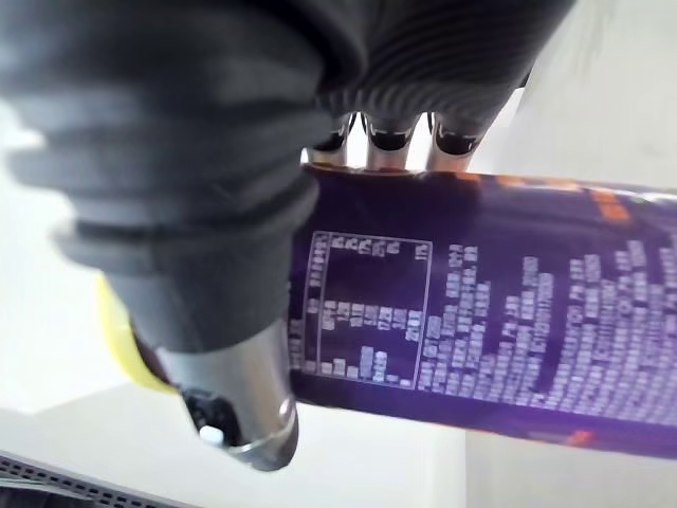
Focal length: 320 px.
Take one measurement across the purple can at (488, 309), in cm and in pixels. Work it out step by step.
Physical span: about 6.8 cm
Opposite edges: (477, 429), (502, 177)
Span in pixels = sqrt((502 - 477)^2 + (429 - 177)^2) = 253 px
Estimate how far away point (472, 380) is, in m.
0.080
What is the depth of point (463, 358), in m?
0.079
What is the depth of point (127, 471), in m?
0.557
